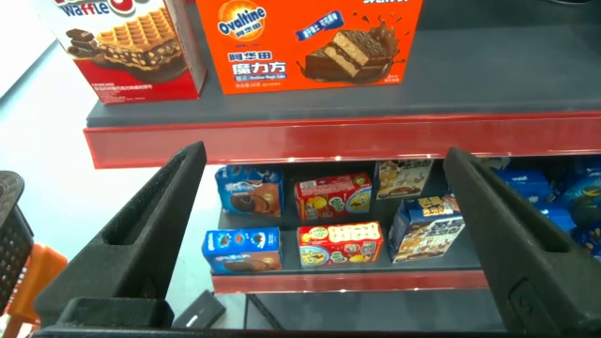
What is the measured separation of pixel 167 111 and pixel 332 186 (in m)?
0.340

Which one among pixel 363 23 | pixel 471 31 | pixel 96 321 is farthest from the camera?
pixel 471 31

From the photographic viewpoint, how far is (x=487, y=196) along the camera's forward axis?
0.320 ft

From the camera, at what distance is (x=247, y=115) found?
0.258 m

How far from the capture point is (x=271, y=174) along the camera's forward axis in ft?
1.846

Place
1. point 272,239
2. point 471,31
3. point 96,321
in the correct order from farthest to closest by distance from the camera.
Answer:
point 272,239 → point 471,31 → point 96,321

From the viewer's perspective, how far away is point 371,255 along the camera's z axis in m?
0.516

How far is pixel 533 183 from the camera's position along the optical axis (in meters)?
0.508

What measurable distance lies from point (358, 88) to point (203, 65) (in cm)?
14.3

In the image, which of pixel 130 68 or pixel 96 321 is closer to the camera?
pixel 96 321

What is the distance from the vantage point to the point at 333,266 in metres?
0.529

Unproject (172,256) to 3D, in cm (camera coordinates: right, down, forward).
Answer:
(-4.1, 2.7, 9.9)

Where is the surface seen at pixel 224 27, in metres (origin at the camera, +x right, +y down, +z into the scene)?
(-0.056, -0.108, 0.227)

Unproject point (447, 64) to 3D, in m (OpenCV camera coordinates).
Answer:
(0.137, -0.101, 0.284)

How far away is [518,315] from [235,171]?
51.6 cm

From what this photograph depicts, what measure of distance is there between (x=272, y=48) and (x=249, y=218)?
16.47 inches

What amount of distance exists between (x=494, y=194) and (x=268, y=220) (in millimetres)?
527

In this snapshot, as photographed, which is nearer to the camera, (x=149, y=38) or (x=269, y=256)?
(x=149, y=38)

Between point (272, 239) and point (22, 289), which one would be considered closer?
point (22, 289)

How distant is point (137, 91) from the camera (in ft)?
0.870

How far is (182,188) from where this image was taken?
0.106m

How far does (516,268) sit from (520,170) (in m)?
0.552

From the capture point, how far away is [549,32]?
308mm
